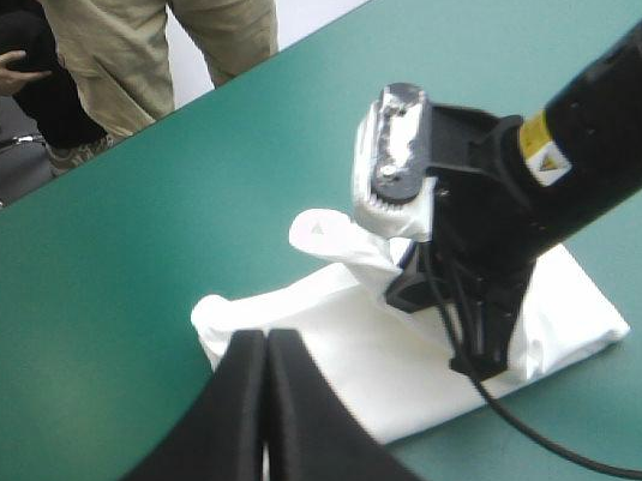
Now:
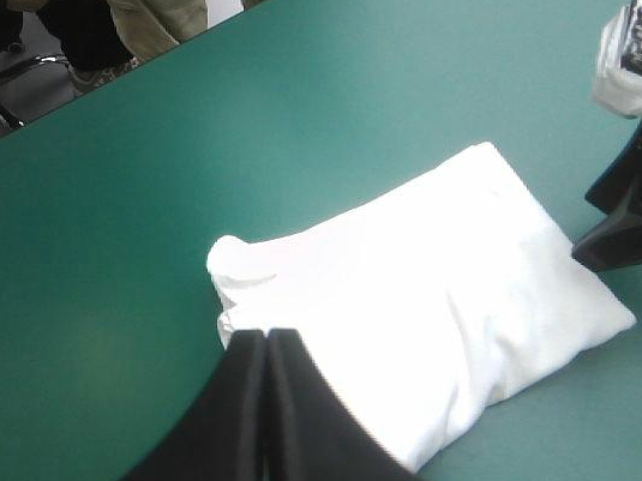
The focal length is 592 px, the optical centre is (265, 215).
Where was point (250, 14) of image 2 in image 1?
[219, 90]
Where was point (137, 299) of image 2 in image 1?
[123, 367]
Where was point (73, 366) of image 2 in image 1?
[62, 439]
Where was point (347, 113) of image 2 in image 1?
[315, 176]
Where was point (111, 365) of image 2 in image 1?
[99, 435]
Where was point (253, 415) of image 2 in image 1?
on the gripper
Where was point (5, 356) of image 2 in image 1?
out of view
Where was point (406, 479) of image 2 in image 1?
on the gripper
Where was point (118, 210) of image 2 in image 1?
[101, 281]
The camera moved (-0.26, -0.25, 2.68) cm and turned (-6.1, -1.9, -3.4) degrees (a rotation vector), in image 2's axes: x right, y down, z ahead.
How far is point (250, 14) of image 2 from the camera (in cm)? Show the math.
In image 1: (219, 90)
Lens distortion: small
Corrected for the turn = (219, 90) rotated by (6.1, 1.9, 3.4) degrees = (247, 21)
Shift in y = 21 - 14 = 7 px, too small to triangulate
Depth ≈ 63.5 cm
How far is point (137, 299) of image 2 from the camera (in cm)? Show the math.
In image 1: (123, 367)
Lens distortion: small
Corrected for the turn = (123, 367) rotated by (6.1, 1.9, 3.4) degrees = (140, 293)
Shift in y = 293 - 299 = -6 px, too small to triangulate
Depth ≈ 52.2 cm
